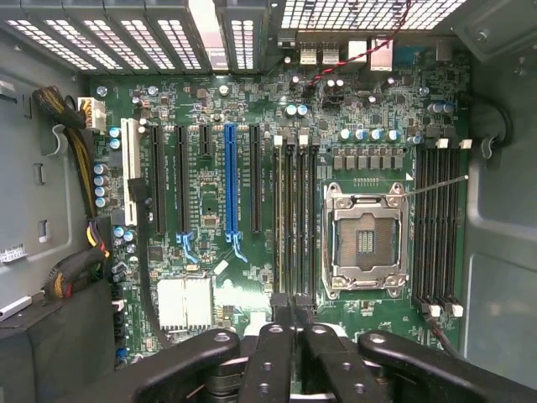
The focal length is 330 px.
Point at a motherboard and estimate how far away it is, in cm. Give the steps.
Position in the image: (357, 243)
Opposite edges: (100, 212), (465, 196)
Apparent span = √((465 - 100)² + (212 - 196)²) = 365 px
Actual span ≈ 32.0 cm
Distance = focal length · actual span / apparent span = 330 · 32.0 / 365 = 28.9 cm
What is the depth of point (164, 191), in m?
0.281
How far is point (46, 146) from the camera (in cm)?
22.6
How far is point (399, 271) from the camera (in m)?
0.294
